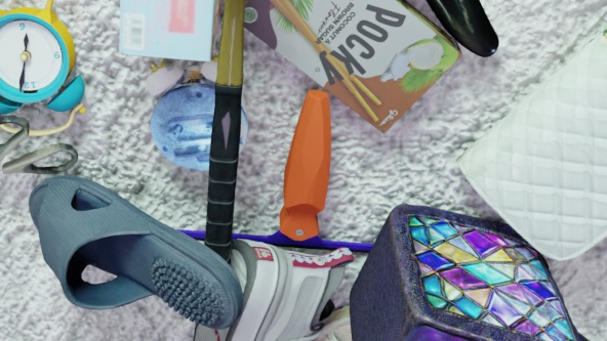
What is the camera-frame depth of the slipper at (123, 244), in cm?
85.4
